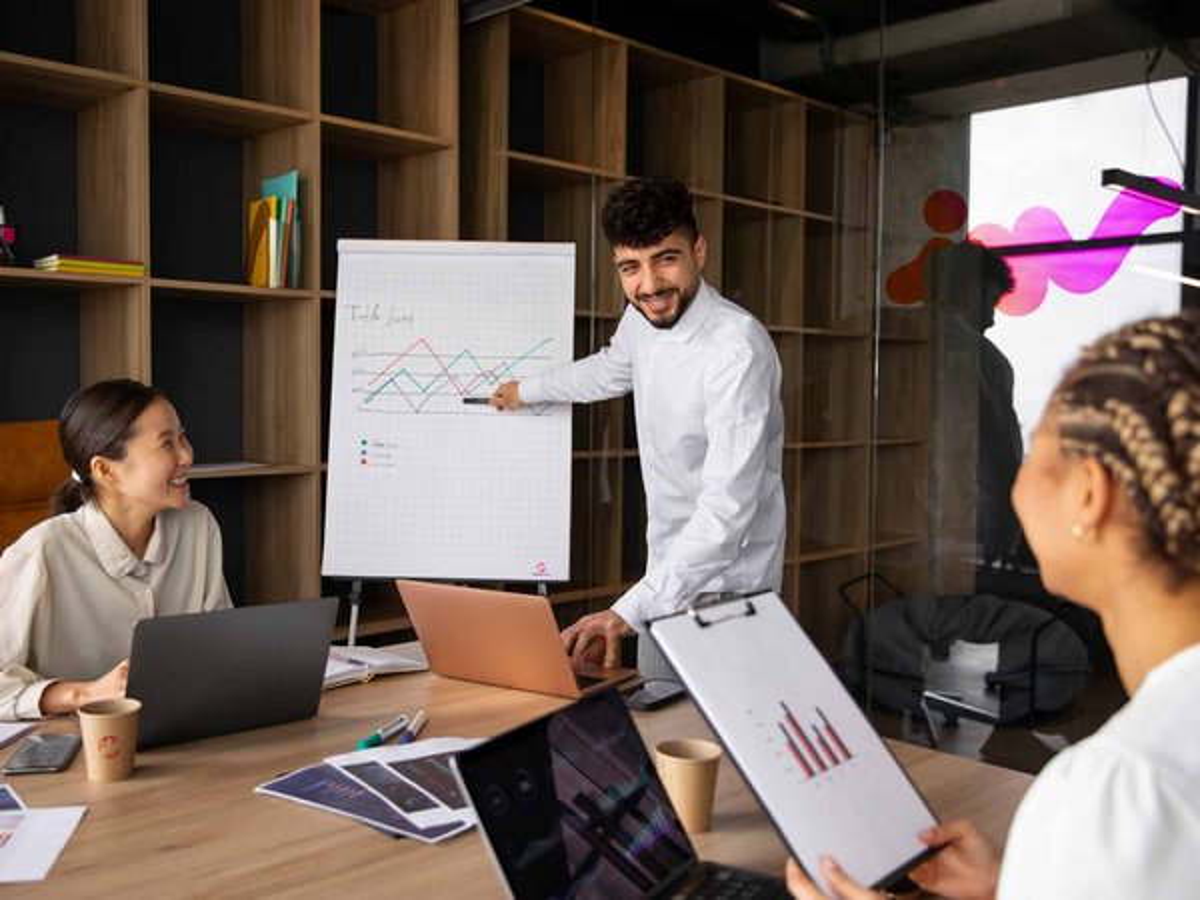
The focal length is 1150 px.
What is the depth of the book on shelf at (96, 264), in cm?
294.9
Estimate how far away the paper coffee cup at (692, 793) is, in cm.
132.3
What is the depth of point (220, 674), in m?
1.641
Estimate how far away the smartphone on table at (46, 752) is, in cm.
154.9
